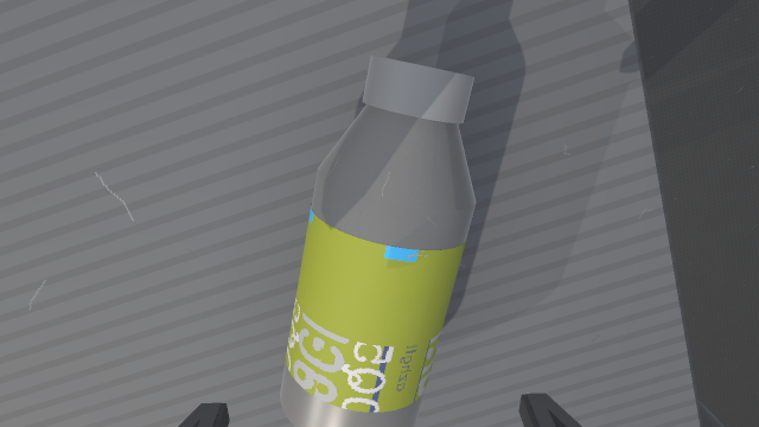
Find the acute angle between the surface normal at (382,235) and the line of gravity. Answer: 7 deg
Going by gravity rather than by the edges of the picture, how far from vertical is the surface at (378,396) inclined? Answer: 76 deg
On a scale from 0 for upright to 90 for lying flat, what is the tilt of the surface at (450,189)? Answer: 46 deg
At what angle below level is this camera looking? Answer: 73 deg
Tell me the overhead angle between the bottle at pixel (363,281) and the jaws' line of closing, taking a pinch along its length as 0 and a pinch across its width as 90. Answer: 78 deg
